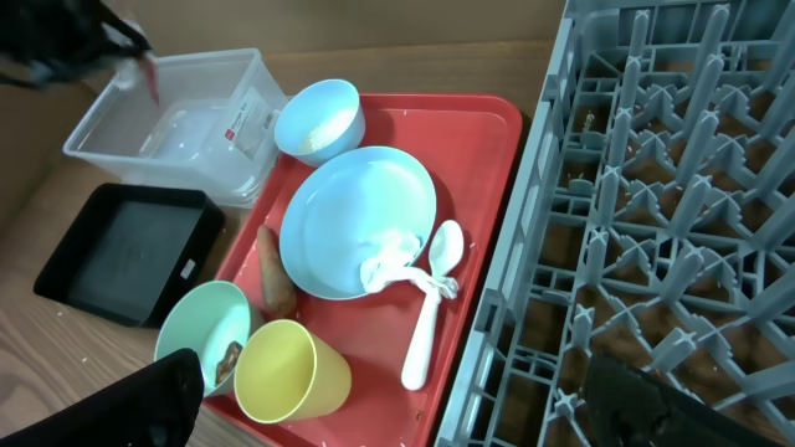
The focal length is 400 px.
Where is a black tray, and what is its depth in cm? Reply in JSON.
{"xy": [126, 262], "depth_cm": 57.7}
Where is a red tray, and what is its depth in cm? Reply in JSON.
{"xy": [456, 130], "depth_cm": 46.5}
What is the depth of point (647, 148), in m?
0.35
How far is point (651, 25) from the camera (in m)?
0.39
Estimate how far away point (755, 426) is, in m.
0.26
